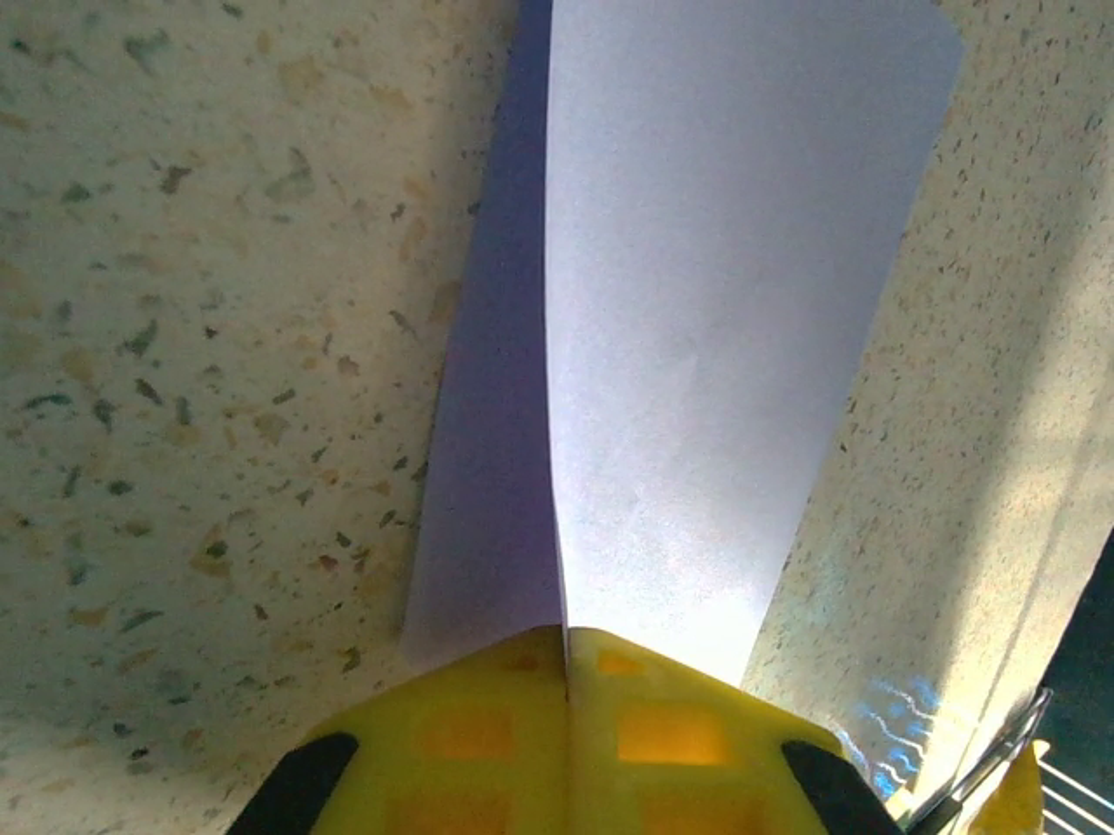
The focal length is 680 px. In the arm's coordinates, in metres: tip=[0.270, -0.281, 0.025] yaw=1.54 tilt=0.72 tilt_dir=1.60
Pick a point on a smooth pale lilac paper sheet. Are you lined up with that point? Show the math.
Smooth pale lilac paper sheet: at (714, 181)
Going straight down, the gripper lands at: (506, 613)
Error right in the picture: about 0.041 m
Error up in the picture: about 0.060 m
Picture right, in the arm's axes = (cos(yaw), sin(yaw)) = (cos(1.54), sin(1.54)) = (0.031, 1.000)
Picture up, in the arm's axes = (-sin(yaw), cos(yaw)) = (-1.000, 0.031)
Move = error right * picture right + error up * picture up = 0.041 * (0.031, 1.000) + 0.060 * (-1.000, 0.031) = (-0.059, 0.043) m
Target = tip + move = (0.270, -0.281) + (-0.059, 0.043) = (0.211, -0.238) m
Distance to move = sqrt((-0.059)^2 + 0.043^2) = 0.073 m
Lined up (within 0.02 m)? 0.073 >= 0.02, so no
